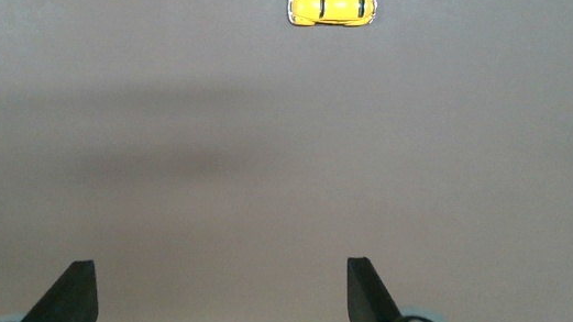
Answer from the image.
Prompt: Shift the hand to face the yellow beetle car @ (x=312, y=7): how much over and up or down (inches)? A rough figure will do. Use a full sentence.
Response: Aligning the claw with the yellow beetle car @ (x=312, y=7) in the tool frame takes 4 inches right and 6 inches up.

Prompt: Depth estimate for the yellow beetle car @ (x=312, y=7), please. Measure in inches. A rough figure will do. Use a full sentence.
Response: Along the camera's viewing axis, the yellow beetle car @ (x=312, y=7) is 21 inches out.

